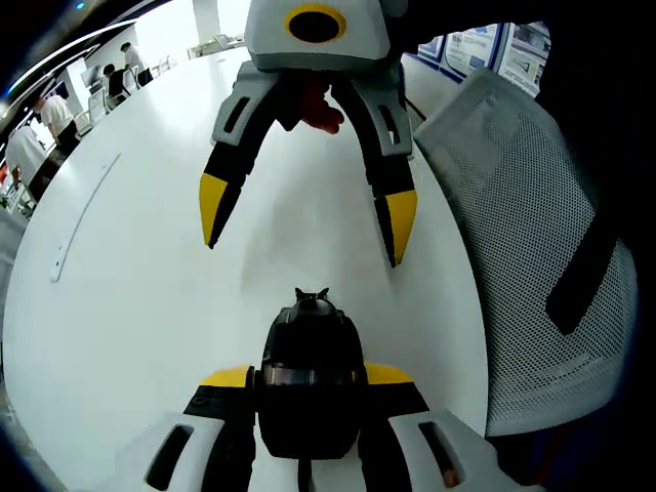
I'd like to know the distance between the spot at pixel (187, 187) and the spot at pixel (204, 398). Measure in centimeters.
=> 24.8 cm or so.
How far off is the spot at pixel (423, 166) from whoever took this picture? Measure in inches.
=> 10.2 in from the camera.
